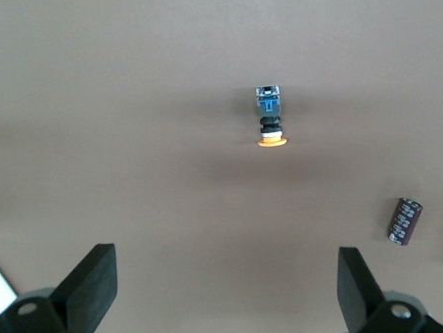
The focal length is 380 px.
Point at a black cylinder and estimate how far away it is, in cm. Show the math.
Location: (405, 219)
Opposite edges: (395, 243), (412, 200)
Apparent size = sqrt((412 - 395)**2 + (243 - 200)**2) = 46 px
Actual size ~ 6.7 cm
Depth = focal length * actual size / apparent size = 380 * 6.7 / 46 = 55.3 cm
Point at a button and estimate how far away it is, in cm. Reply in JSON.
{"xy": [271, 116], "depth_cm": 50.7}
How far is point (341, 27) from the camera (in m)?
0.509
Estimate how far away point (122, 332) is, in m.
0.603
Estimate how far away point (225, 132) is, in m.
0.539
